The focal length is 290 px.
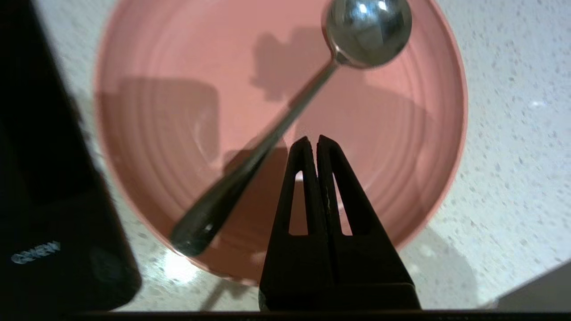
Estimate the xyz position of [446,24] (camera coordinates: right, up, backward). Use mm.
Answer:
(92, 80, -164)

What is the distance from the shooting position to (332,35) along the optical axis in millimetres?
170

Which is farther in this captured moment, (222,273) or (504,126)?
(504,126)

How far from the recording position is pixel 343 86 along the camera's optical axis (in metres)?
0.179

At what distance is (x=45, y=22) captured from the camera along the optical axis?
6.30 inches

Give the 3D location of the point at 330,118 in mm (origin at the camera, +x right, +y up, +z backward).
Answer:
(28, 29, -178)

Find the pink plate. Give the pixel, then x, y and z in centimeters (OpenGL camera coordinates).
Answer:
[156, 112], at (-7.0, 2.9, -15.8)

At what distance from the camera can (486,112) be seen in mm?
199

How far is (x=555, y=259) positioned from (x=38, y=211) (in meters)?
0.328

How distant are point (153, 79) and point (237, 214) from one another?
88mm

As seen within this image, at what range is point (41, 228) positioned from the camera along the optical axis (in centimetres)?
15.2

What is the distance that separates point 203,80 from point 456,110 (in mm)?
149

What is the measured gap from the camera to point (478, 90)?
19.8 cm

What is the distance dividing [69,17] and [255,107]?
0.115m

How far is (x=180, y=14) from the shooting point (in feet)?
0.521

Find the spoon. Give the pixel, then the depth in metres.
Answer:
(285, 120), 0.172 metres

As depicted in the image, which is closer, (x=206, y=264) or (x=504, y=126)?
(x=206, y=264)

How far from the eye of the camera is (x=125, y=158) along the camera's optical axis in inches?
5.92
